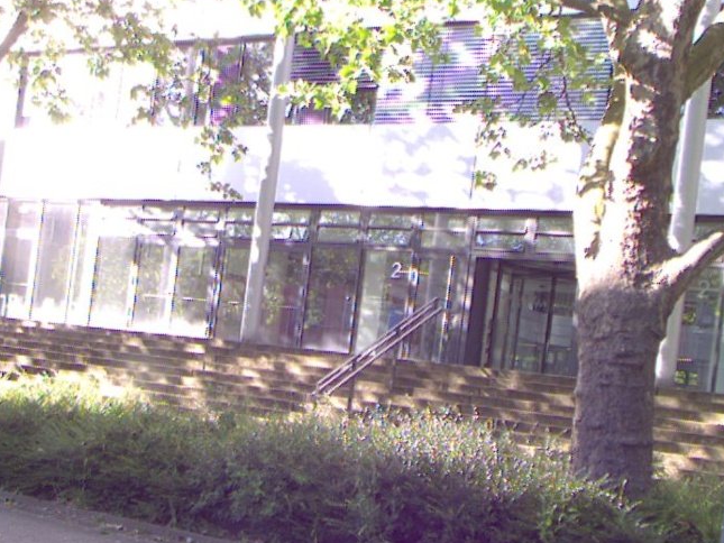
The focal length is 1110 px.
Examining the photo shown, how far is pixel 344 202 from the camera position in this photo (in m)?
24.3

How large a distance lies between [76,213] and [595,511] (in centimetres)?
2829

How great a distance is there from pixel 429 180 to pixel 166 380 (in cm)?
754

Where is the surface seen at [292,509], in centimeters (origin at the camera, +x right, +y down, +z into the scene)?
(-58, 192, 916)

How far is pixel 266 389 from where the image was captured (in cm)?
1784

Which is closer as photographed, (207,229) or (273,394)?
(273,394)

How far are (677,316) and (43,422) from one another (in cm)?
643

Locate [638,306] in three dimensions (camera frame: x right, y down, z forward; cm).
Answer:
(212, 28, 877)

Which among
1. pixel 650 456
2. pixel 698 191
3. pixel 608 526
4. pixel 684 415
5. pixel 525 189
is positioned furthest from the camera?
pixel 525 189

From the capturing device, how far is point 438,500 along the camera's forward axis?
28.6 feet

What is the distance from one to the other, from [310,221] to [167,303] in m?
5.52

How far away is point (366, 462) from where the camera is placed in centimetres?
907

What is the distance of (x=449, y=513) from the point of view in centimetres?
857

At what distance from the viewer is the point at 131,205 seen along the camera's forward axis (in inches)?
1084

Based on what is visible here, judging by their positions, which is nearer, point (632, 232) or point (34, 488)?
point (632, 232)

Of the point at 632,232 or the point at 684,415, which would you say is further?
the point at 684,415

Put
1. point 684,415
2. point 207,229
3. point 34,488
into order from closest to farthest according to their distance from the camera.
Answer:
point 34,488
point 684,415
point 207,229

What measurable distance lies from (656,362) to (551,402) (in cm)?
795

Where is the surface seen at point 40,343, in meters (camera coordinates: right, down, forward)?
(-6.25, 1.35, 21.13)

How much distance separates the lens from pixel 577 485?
856 centimetres

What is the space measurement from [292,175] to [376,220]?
2.12 meters

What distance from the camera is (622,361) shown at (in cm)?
874

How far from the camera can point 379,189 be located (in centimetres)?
2391
